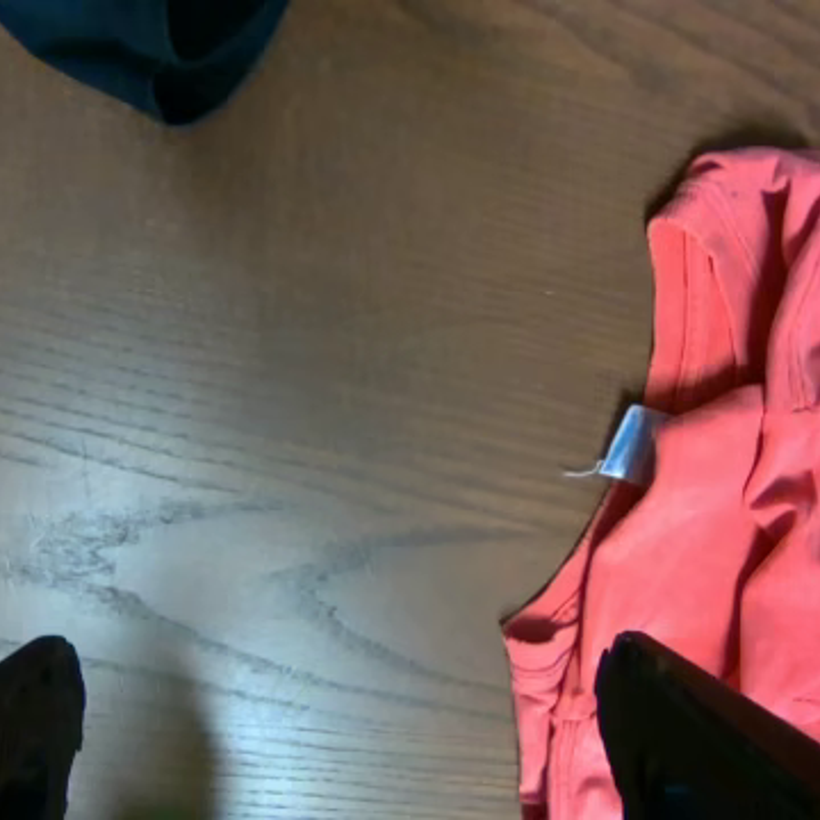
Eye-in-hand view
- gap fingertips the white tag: 24.6 centimetres
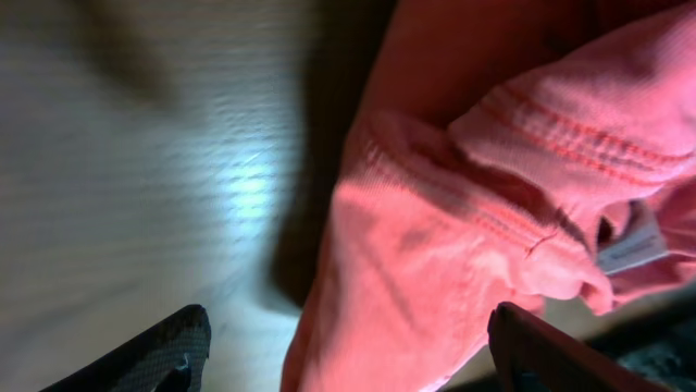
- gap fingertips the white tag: 12.9 centimetres
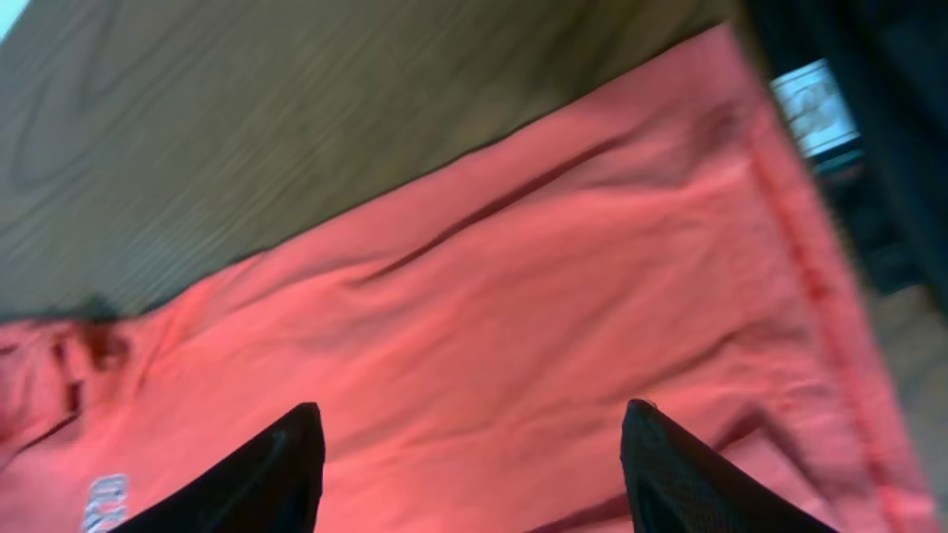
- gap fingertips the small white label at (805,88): 20.7 centimetres
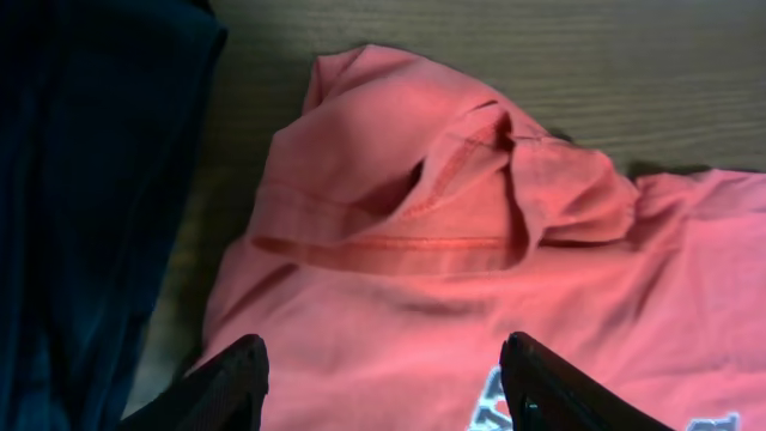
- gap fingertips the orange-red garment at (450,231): 9.6 centimetres
